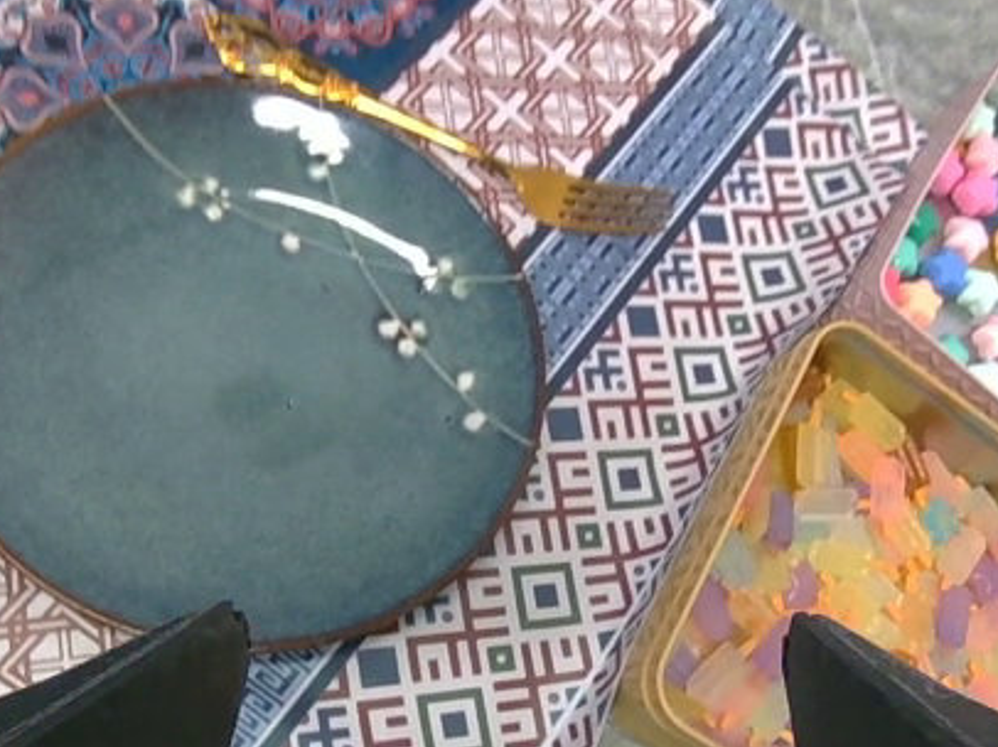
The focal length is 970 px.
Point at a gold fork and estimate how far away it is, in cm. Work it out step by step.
Pixel: (564, 202)
Edges: (212, 44), (659, 229)
Span in the image = √((659 - 212)² + (229 - 44)²) = 484 px
True span ≈ 19.8 cm
Depth = focal length × true span / span in the image = 970 × 19.8 / 484 = 39.7 cm
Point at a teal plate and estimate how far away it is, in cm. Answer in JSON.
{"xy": [175, 414], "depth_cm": 34.0}
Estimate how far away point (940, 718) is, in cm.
9.8
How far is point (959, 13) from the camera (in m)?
0.521
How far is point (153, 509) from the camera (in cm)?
32.9
